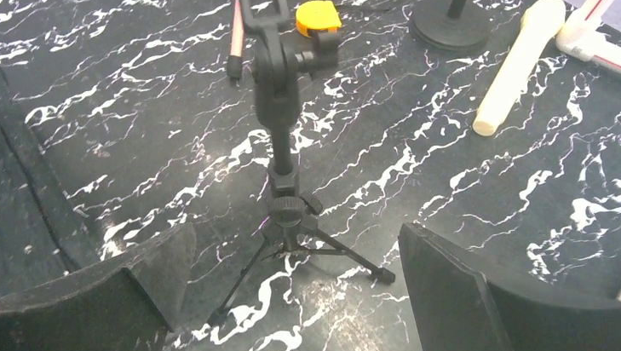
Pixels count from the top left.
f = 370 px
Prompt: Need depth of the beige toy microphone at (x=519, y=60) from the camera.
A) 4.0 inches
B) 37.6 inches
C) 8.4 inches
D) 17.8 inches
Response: D

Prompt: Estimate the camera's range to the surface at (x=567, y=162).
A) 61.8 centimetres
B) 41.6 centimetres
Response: B

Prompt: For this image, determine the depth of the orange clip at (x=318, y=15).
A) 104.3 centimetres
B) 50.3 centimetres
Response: B

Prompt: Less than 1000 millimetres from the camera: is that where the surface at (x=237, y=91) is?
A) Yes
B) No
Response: A

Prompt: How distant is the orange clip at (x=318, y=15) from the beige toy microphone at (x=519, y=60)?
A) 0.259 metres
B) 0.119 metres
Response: A

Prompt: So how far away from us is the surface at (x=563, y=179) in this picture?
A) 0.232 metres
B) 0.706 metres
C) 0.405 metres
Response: C

